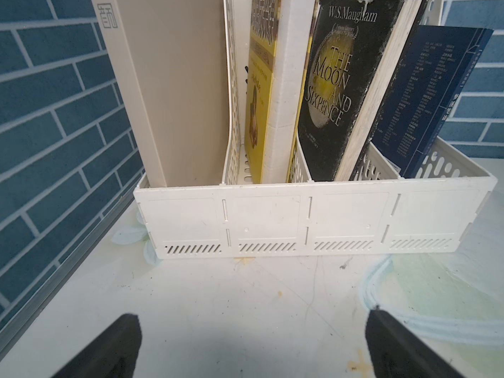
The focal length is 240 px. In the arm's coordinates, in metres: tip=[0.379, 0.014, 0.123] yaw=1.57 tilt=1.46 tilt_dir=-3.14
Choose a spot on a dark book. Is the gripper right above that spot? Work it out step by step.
Dark book: at (444, 52)
Spot straight below the gripper: below the picture
Offset right in the picture ~ 0.201 m
Offset up in the picture ~ 0.223 m
Picture right, in the arm's axes = (cos(yaw), sin(yaw)) = (cos(1.57), sin(1.57)) = (0.001, 1.000)
Picture up, in the arm's axes = (-sin(yaw), cos(yaw)) = (-1.000, 0.001)
Move = offset right * picture right + offset up * picture up = 0.201 * (0.001, 1.000) + 0.223 * (-1.000, 0.001) = (-0.223, 0.201) m
New position = tip + move = (0.379, 0.014) + (-0.223, 0.201) = (0.156, 0.215) m
Distance to move = sqrt((-0.223)**2 + 0.201**2) = 0.300 m
Lined up (within 0.02 m)? 0.300 >= 0.02, so no
